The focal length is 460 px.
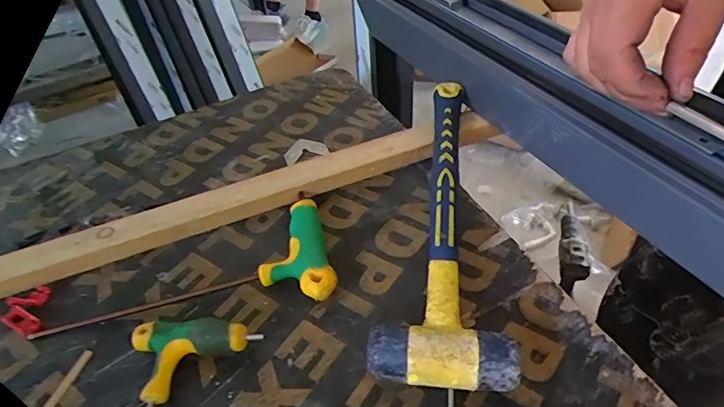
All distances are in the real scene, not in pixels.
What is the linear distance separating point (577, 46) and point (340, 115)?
21.8cm

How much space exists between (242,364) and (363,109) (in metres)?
0.27

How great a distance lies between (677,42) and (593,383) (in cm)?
19.9

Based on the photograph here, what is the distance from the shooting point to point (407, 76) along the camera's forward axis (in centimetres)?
58.3

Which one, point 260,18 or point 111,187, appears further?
point 260,18

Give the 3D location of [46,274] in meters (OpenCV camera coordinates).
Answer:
(-0.220, 0.050, 0.321)

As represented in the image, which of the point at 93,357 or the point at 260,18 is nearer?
the point at 93,357

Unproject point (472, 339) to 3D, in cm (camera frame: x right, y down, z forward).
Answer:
(5.7, 7.0, 23.6)

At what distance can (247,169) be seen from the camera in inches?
15.75

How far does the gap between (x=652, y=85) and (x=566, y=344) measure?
15.5 cm

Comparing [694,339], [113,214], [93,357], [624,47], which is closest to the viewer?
[624,47]

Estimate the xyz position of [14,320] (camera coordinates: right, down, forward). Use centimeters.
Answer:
(-22.6, 7.6, 30.0)

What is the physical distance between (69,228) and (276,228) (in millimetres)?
167

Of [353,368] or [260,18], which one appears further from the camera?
[260,18]

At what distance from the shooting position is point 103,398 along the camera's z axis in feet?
0.86

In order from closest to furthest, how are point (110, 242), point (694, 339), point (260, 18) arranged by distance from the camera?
point (110, 242), point (694, 339), point (260, 18)

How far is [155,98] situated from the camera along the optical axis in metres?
1.15

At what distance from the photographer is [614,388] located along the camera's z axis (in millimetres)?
243

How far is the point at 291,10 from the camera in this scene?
8.829ft

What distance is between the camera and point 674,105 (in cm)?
27.6

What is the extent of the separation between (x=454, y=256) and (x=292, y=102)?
0.856ft

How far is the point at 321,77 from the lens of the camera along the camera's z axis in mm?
497

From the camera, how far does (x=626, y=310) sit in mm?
585
